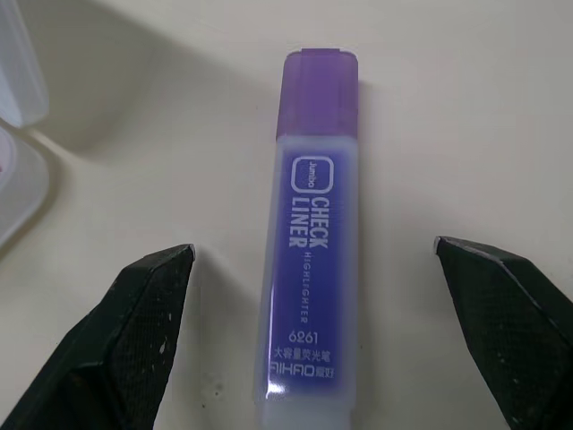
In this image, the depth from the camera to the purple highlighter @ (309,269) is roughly 8.9 cm.
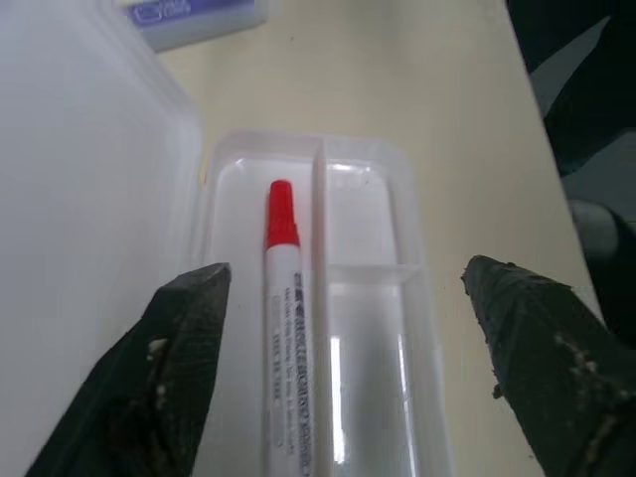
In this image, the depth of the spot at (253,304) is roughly 15.5 cm.
